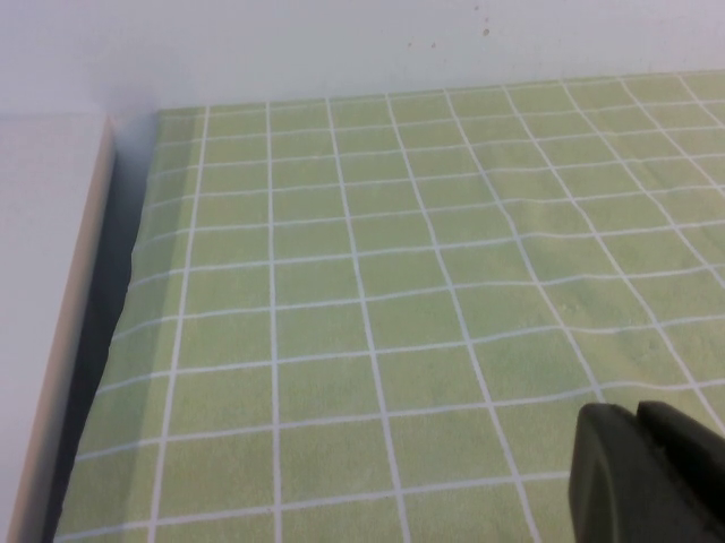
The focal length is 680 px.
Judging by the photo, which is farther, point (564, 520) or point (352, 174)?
point (352, 174)

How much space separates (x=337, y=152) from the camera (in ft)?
1.67

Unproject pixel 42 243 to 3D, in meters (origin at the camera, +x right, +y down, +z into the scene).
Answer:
(-0.195, -0.023, 0.427)

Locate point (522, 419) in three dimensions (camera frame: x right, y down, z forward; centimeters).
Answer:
(7.5, 6.3, 31.2)

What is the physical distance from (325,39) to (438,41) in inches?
3.64

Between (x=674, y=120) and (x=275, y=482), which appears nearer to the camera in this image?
(x=275, y=482)

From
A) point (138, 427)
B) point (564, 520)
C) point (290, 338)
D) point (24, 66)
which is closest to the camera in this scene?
point (564, 520)

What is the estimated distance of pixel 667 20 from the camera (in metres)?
0.57

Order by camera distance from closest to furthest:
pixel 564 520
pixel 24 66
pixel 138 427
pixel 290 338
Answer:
pixel 564 520 → pixel 138 427 → pixel 290 338 → pixel 24 66

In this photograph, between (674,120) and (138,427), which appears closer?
(138,427)

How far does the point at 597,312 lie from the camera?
36.5 centimetres

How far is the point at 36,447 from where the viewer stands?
313mm

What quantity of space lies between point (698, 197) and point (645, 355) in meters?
0.16

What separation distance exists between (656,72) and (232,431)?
19.59 inches

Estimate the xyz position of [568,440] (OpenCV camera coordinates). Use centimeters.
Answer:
(9.2, 7.0, 30.2)

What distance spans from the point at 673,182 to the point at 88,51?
1.439 feet

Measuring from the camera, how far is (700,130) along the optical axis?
521 millimetres

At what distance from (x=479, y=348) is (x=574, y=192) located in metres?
0.17

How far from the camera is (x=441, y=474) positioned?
0.29m

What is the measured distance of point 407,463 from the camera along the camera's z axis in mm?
295

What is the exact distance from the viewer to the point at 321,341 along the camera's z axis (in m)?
0.35

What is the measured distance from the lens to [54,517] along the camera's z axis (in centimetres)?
28.2

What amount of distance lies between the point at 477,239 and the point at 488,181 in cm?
6.9
